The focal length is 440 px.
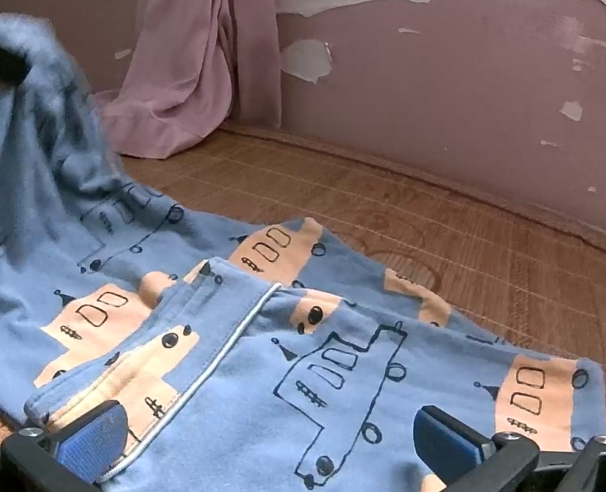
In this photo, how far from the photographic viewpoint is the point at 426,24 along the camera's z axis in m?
0.506

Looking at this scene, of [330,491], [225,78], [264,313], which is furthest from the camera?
[225,78]

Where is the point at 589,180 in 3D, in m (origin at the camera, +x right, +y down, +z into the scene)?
(0.361, -0.094, 0.480)

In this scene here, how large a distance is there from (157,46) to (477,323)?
520 mm

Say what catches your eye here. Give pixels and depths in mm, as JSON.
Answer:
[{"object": "pants", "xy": [266, 369], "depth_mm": 199}]

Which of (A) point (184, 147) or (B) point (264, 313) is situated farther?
(A) point (184, 147)

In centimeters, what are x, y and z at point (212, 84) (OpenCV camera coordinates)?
(-11.1, -20.8, 53.7)

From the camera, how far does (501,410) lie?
0.201 m

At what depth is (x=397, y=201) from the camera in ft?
1.400

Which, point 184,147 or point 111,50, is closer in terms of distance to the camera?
point 184,147

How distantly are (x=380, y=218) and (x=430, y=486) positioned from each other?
0.260 meters

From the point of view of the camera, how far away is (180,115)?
0.503 metres

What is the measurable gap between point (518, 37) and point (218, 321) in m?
0.494

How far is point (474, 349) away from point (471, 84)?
0.403 m

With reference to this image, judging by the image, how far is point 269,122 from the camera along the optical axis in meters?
0.614

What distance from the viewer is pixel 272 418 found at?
17.8cm

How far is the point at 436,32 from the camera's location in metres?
0.505

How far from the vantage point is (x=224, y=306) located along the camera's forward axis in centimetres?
21.8
